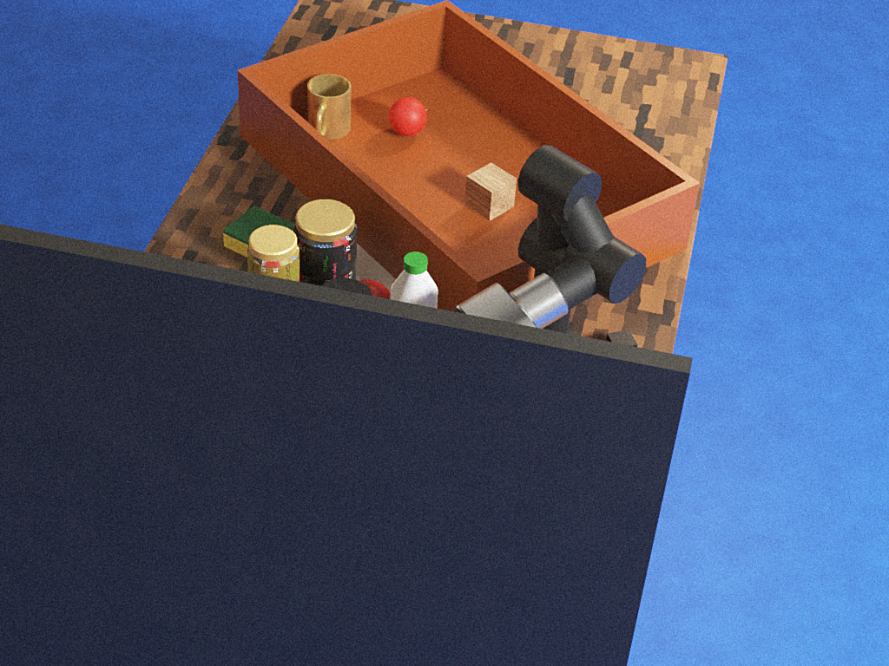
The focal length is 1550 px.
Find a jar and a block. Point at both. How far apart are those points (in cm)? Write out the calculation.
Jar: at (325, 241), depth ≈ 207.1 cm
Block: at (490, 191), depth ≈ 226.9 cm
Difference in the image plane ≈ 24.1 cm
Depth difference = 226.9 - 207.1 = 19.8 cm
Straight-line distance = √(difference in the image plane² + depth difference²) = √(24.1² + 19.8²) = 31.2 cm
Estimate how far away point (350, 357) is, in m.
1.37
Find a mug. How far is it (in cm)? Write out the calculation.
Position in the image: (329, 105)
Edge pixels: (307, 106), (350, 106)
Size in the image = 350 - 307 = 43 px
Real size ≈ 6.6 cm
Distance = focal length · real size / size in the image = 1550 · 6.6 / 43 = 237.9 cm
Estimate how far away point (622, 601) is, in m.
1.50
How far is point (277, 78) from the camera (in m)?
2.40
